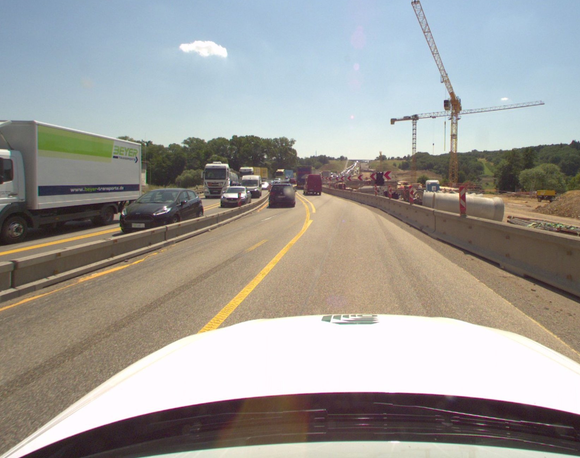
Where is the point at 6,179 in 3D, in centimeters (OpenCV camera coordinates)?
(-775, -145, 1095)

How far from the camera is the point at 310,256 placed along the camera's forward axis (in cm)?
754

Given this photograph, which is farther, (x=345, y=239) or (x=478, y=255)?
(x=345, y=239)

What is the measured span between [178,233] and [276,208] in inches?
514

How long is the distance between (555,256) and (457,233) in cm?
342

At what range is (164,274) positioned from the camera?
656cm

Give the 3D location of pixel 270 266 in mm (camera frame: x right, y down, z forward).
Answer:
(-309, 686, 6879)

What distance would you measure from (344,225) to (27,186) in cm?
983

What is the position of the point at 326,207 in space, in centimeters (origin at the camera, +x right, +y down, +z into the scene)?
(269, -146, 2323)

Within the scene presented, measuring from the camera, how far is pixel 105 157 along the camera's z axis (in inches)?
565

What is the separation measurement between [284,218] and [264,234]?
222 inches

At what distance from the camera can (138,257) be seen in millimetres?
8036

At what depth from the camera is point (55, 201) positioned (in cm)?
1194

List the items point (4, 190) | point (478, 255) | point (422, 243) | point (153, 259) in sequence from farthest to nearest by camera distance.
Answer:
1. point (4, 190)
2. point (422, 243)
3. point (153, 259)
4. point (478, 255)

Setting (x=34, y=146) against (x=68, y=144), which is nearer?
(x=34, y=146)

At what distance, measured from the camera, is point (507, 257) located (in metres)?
5.81

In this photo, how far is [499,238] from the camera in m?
5.92

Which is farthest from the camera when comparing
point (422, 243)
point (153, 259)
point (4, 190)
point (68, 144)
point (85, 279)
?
point (68, 144)

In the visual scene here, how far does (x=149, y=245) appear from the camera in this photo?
8.74m

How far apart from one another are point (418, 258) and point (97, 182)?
39.9 ft

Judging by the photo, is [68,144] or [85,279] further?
[68,144]

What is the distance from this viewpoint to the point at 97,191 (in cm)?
1397

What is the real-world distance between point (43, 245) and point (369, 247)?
341 inches
